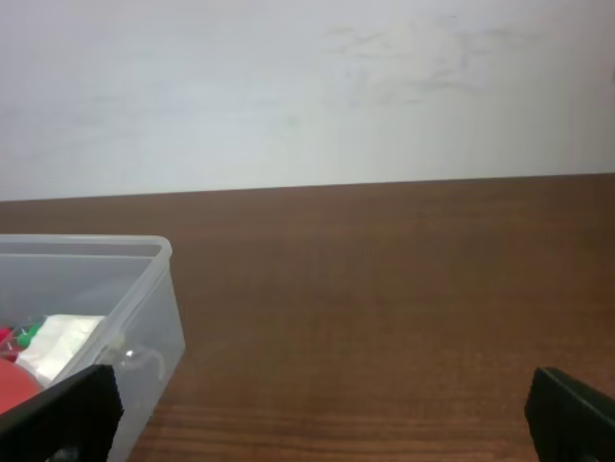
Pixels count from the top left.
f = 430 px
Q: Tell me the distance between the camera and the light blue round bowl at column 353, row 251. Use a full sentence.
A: I can't tell, because I don't see any light blue round bowl.
Q: I want to know how far the spot at pixel column 108, row 267 is from the camera. Use a full sentence.
A: From where the picture was taken, the spot at pixel column 108, row 267 is about 35.3 cm away.
Q: Find the white wall and give the pixel.
A: column 295, row 86
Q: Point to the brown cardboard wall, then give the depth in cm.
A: No brown cardboard wall in view, so I can't say.
